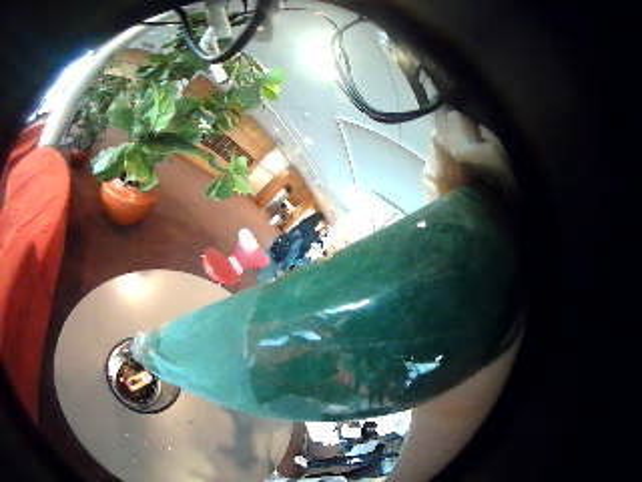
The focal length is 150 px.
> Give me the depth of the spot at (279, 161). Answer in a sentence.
The camera sees the spot at (279, 161) at a depth of 562.7 centimetres.
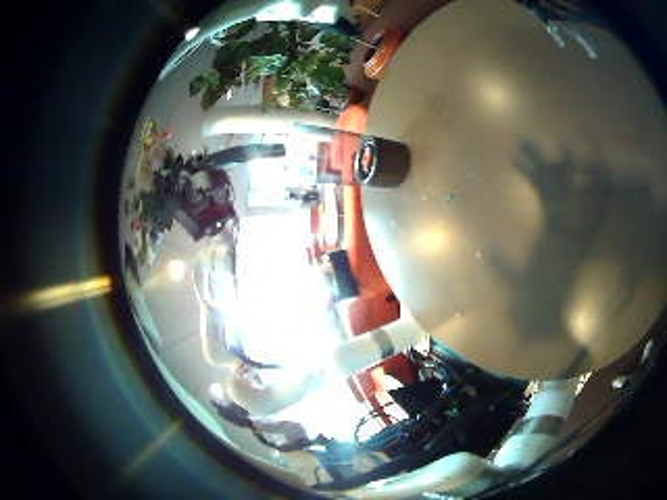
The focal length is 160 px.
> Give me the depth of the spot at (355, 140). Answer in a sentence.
The camera sees the spot at (355, 140) at a depth of 29.4 centimetres.
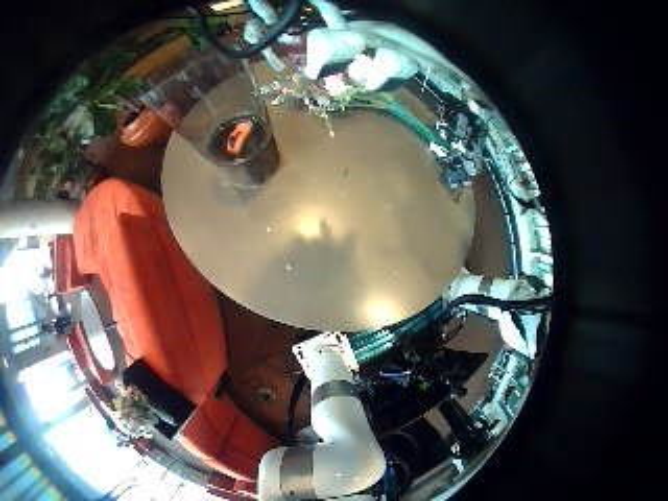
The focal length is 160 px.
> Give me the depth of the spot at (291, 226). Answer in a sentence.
The camera sees the spot at (291, 226) at a depth of 28.3 centimetres.
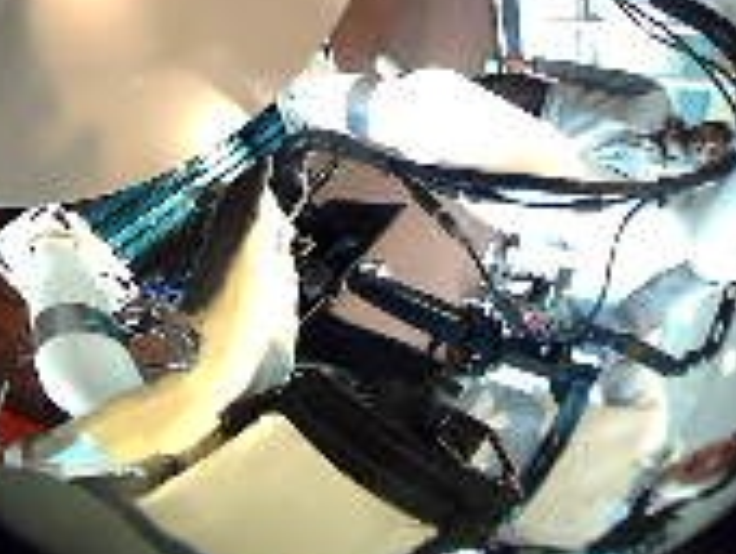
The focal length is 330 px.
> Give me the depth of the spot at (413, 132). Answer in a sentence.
The camera sees the spot at (413, 132) at a depth of 35.3 centimetres.
